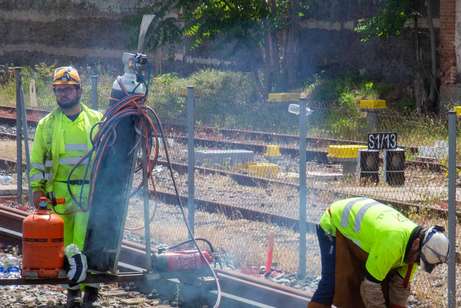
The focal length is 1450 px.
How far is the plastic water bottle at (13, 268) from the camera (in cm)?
1320.3
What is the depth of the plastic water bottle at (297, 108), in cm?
1657.8
